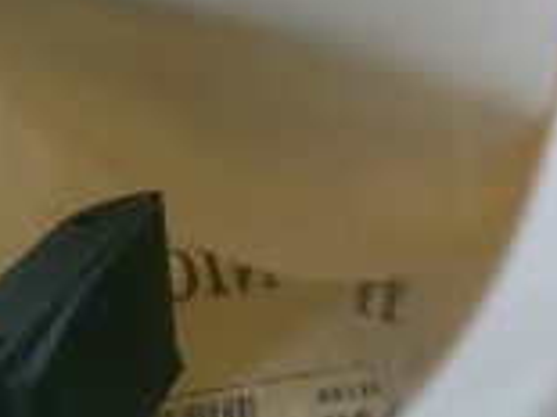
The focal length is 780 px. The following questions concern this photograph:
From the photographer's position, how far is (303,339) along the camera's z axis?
0.24 metres

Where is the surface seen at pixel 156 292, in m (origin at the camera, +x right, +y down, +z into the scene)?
(-0.014, 0.010, 0.096)

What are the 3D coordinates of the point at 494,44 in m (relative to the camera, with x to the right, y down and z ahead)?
(0.018, -0.013, 0.062)

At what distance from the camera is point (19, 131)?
17.0 centimetres

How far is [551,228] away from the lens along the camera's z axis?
68 millimetres

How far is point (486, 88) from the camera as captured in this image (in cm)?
6.4

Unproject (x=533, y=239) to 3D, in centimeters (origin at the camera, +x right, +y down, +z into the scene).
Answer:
(2.3, 0.3, 6.8)

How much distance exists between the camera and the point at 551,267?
68 mm

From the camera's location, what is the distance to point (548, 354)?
69mm

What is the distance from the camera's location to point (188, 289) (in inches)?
9.88

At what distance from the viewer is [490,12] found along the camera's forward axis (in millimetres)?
60

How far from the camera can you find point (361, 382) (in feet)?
0.74
